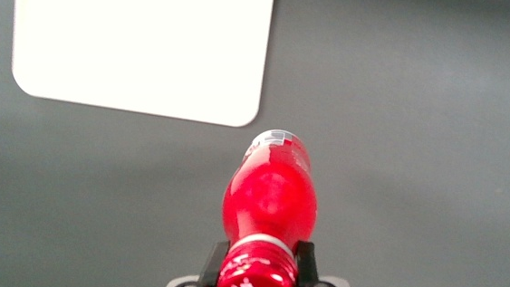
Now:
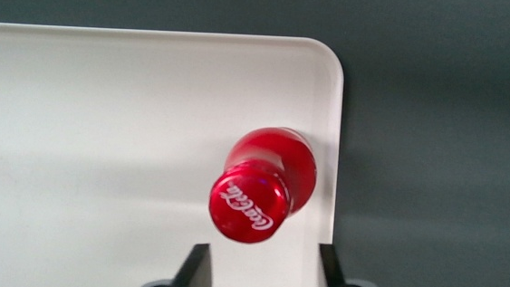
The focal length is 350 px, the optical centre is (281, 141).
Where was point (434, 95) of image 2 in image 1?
out of view
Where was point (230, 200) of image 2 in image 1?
moved
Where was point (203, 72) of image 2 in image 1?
out of view
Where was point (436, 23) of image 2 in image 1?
out of view
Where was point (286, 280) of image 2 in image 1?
[235, 86]
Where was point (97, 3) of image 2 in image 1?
out of view
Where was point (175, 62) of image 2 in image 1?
out of view
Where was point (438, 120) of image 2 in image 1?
out of view
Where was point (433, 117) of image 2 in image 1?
out of view
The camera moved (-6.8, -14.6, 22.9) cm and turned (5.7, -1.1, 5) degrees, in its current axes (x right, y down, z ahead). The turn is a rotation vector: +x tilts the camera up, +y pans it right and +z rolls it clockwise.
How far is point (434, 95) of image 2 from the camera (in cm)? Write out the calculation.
In image 1: out of view, so can't triangulate
Estimated depth ≈ 29.7 cm
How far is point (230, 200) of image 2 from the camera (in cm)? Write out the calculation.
In image 1: it moved, so can't triangulate
Estimated depth ≈ 12.2 cm
